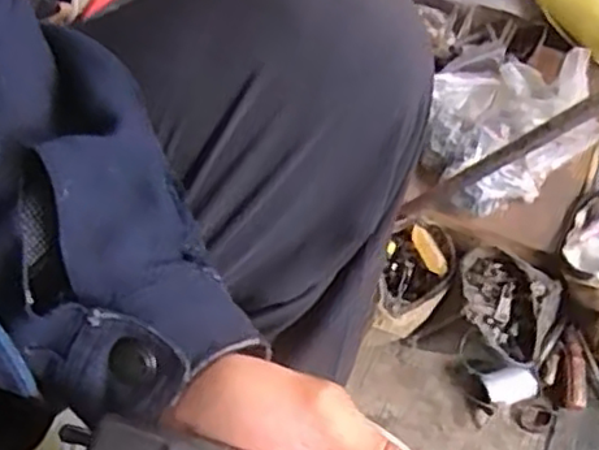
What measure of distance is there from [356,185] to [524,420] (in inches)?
15.93

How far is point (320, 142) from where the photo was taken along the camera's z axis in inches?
14.11

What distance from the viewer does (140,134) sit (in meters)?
0.327

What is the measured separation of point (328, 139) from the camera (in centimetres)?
35.8

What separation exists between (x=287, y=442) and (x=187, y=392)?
0.043m

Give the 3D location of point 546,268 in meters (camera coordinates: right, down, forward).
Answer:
(0.214, 0.038, 0.689)

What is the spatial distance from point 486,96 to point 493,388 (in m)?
0.256

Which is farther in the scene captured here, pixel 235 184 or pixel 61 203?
pixel 235 184

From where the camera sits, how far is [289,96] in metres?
0.348

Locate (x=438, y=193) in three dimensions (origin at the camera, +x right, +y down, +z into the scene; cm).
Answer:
(11.6, -2.7, 66.6)

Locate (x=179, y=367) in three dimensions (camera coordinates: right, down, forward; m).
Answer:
(-0.045, 0.054, 0.303)

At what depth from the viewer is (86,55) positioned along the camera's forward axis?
0.351m

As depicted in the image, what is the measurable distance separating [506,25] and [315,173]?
0.458m

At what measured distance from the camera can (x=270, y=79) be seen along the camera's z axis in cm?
34.6

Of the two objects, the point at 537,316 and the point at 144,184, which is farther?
the point at 537,316

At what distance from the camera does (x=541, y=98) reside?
2.284 feet

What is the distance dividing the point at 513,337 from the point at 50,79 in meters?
0.475

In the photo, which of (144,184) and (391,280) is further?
(391,280)

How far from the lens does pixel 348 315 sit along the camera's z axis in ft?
1.615

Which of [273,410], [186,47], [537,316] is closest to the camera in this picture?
[273,410]

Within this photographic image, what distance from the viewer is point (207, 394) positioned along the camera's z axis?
11.90 inches

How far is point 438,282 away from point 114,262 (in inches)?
16.72

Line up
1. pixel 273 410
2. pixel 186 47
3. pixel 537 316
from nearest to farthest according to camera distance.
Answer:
1. pixel 273 410
2. pixel 186 47
3. pixel 537 316
